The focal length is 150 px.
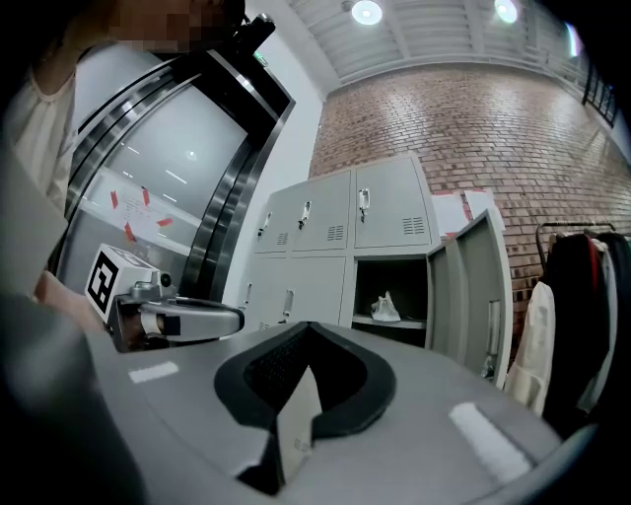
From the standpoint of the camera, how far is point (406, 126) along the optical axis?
3.521 feet

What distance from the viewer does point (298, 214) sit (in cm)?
75.2

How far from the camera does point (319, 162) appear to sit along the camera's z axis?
1.480m

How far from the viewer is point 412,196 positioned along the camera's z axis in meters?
0.480

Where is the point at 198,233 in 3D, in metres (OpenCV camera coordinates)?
(-0.698, -0.104, 0.754)

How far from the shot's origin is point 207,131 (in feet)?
2.533

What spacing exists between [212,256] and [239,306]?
0.309m

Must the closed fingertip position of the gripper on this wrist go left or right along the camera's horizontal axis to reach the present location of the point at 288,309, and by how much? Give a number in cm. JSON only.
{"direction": "left", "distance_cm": 10.4}

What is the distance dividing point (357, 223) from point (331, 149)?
4.459 feet

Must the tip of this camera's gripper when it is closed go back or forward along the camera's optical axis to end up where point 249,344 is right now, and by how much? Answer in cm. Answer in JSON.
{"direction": "back", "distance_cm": 4.3}

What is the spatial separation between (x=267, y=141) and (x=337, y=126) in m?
1.173

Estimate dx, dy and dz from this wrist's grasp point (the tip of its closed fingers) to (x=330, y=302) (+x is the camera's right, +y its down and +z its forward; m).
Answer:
(0.061, 0.130, 0.403)

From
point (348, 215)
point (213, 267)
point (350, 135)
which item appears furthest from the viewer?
point (350, 135)

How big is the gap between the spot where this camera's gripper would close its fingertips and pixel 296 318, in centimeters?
49.9

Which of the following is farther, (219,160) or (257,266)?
(219,160)

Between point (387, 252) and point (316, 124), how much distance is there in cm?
227.0

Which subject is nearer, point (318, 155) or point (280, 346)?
point (280, 346)

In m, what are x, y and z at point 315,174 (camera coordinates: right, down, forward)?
(0.005, -0.791, 1.438)

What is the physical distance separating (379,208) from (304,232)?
0.344 meters

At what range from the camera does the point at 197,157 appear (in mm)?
740

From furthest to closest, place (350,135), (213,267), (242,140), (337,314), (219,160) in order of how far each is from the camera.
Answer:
(350,135) → (242,140) → (219,160) → (213,267) → (337,314)

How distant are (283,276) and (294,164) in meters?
1.135

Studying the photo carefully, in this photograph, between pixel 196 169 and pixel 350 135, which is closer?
pixel 196 169

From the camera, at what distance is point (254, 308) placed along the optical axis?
68.0cm

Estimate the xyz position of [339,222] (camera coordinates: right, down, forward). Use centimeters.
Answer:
(10.1, -11.8, 60.9)

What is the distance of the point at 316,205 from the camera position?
707 millimetres

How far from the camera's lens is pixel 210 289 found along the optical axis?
63.4 centimetres
